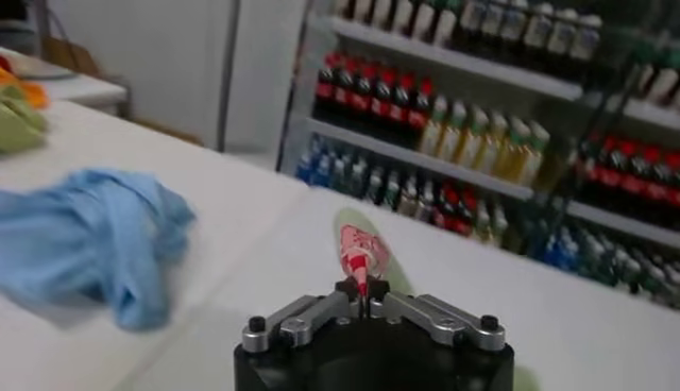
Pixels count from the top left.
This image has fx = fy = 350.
### need distance the crumpled blue cloth at (86, 234) to point (562, 224)
Reply in plain English.
Somewhere around 161.2 cm.

### what depth is the crumpled blue cloth at (86, 234) at
Reply in plain English.
It's about 32.4 cm away.

### From where this photo was taken, how far away is point (562, 224)? Reply in plain English.
Maybe 144.3 cm.

### Relative to the camera, is point (136, 66) nearer than point (20, 247)? Reply YES or NO.
NO

### Quick sanity check: point (597, 206) more than 80 cm out from the camera? Reply YES or NO.
YES

### Which is the closer of the two, point (306, 274) or point (301, 108)? Reply in plain English.
It's point (306, 274).

### How much distance separates the camera from point (572, 325)? Reply in plain English.
Roughly 48.0 cm from the viewpoint.

